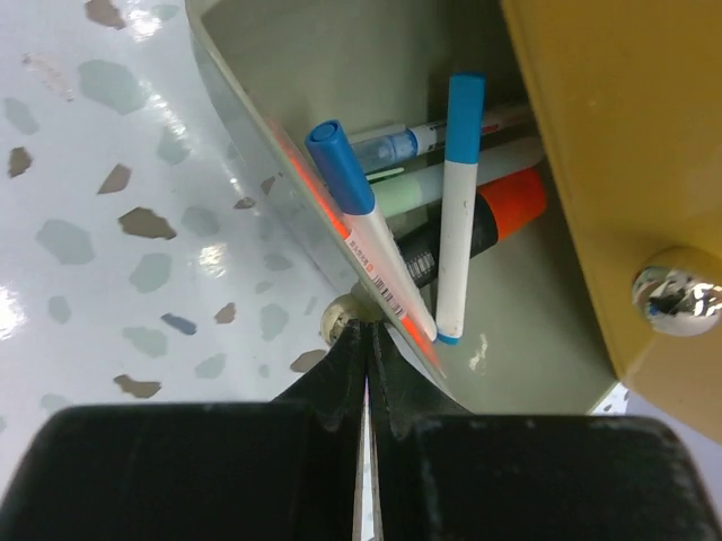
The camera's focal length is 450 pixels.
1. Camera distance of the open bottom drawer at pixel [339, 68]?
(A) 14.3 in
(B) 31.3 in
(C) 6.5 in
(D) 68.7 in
(C)
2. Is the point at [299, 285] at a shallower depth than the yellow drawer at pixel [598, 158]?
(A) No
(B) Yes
(A)
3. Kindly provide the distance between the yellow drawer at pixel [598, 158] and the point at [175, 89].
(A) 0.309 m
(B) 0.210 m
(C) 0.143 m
(C)
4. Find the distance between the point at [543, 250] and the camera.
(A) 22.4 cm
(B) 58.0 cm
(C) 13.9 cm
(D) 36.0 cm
(A)
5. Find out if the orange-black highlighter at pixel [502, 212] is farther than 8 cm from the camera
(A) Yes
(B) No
(A)
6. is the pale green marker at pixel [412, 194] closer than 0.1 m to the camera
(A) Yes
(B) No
(B)
